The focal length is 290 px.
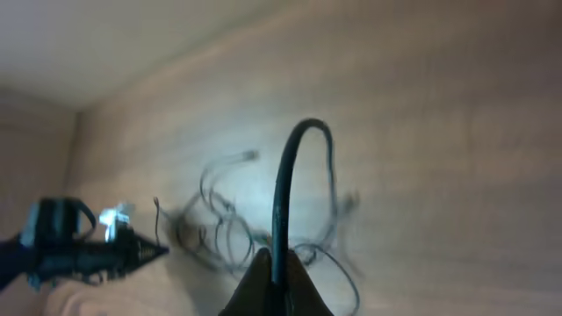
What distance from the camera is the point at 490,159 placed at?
0.340m

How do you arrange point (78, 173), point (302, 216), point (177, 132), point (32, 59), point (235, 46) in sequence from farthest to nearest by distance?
point (78, 173) > point (32, 59) > point (177, 132) > point (235, 46) > point (302, 216)

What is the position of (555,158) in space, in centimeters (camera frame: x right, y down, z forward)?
(30.4, 0.1, 31.0)

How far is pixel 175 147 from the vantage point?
2.152 feet

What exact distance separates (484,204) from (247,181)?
0.357 m

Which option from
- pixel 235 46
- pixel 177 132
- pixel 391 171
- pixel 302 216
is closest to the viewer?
pixel 391 171

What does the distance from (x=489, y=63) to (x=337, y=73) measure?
0.678ft

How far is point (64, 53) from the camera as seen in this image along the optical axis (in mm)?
689

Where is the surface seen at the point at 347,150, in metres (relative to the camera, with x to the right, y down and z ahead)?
(0.106, -0.010, 0.437)

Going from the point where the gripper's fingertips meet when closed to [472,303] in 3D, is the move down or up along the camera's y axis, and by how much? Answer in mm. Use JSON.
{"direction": "down", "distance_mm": 131}

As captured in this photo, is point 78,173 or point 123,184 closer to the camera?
point 123,184

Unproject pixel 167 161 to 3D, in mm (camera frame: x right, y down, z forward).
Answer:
(-258, 9, 660)

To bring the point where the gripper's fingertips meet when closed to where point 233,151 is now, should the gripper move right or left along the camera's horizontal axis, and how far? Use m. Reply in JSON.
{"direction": "left", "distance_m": 0.088}

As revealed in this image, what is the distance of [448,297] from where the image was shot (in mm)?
333

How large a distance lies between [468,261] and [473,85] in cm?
22.0

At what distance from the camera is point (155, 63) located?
2.474 ft

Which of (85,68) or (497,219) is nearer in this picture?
(497,219)

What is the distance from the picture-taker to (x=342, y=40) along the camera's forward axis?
1.583 ft

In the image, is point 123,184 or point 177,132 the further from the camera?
point 123,184

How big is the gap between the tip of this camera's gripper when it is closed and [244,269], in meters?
0.428

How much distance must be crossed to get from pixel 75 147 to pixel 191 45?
56.9cm

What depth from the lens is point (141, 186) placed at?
690 mm

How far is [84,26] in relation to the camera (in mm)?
611

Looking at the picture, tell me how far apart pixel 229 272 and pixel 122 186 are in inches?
16.26

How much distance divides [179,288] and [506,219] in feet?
1.786

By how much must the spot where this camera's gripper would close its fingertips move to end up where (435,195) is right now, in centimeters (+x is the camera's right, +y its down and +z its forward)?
(20.1, 1.4, 26.8)

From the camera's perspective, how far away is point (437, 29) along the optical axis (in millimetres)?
405
